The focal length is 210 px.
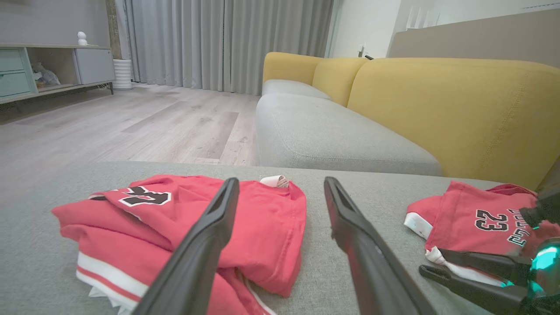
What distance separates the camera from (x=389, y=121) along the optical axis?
3.545ft

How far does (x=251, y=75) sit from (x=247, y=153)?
96.30 inches

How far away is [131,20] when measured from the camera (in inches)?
114.50

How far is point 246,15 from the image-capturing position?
9.937ft

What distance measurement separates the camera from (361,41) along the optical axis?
2.107m

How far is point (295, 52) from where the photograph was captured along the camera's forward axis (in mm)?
3294

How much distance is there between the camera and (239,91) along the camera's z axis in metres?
3.475

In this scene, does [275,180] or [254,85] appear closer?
[275,180]

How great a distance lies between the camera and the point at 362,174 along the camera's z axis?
434 millimetres

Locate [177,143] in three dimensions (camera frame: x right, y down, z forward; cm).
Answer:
(-66.6, -15.6, 138.1)

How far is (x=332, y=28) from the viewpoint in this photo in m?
3.040

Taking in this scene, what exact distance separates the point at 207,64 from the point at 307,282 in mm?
3681

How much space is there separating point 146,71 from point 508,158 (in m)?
4.029

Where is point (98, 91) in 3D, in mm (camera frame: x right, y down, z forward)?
(-2131, -889, 2423)

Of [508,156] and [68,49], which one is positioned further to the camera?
[68,49]

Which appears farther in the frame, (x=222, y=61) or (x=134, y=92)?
(x=222, y=61)

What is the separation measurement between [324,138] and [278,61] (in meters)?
2.314
